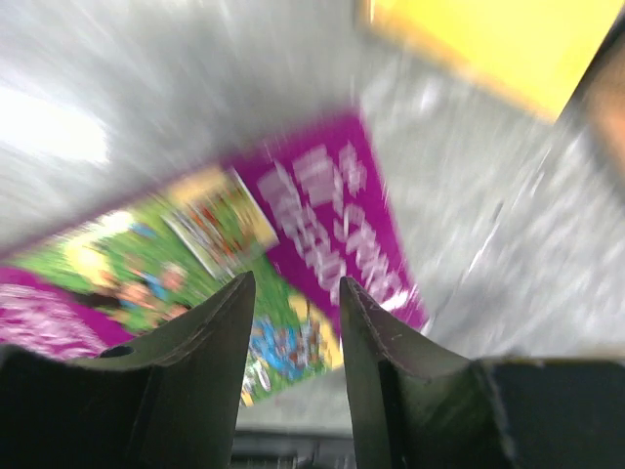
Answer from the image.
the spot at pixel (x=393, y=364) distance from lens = 6.4 centimetres
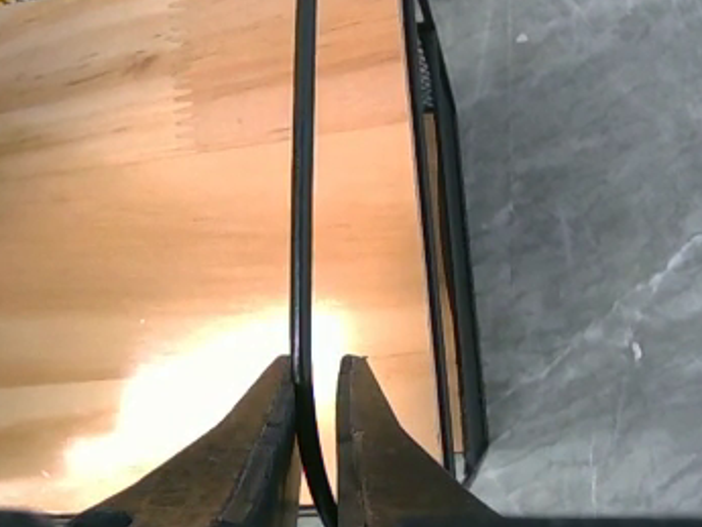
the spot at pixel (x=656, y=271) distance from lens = 35.1 centimetres
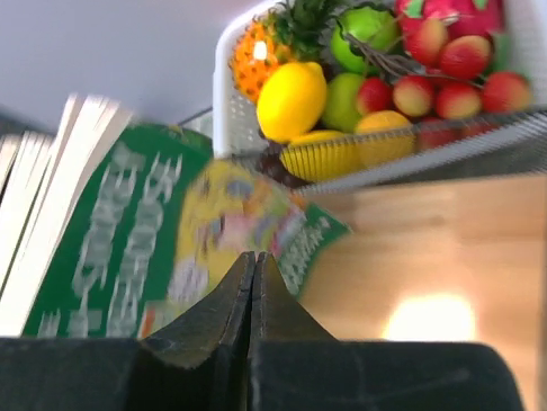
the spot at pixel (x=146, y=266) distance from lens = 21.4 centimetres
